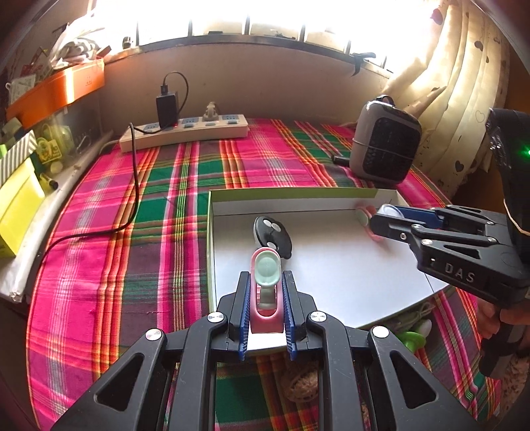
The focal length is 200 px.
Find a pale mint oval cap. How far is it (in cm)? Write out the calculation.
Pixel: (267, 271)
Edge pixels: (254, 268), (280, 268)
Size in the image = 280 - 254 = 26 px
True size ~ 1.4 cm
Depth = focal length * true size / size in the image = 200 * 1.4 / 26 = 10.8 cm
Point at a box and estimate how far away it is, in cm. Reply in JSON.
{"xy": [361, 280], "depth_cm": 17.8}
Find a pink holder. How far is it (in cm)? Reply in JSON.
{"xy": [264, 321], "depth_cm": 9.6}
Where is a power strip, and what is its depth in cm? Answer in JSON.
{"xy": [229, 126], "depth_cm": 33.8}
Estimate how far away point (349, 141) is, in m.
0.432
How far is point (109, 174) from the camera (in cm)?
25.6
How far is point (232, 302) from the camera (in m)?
0.090
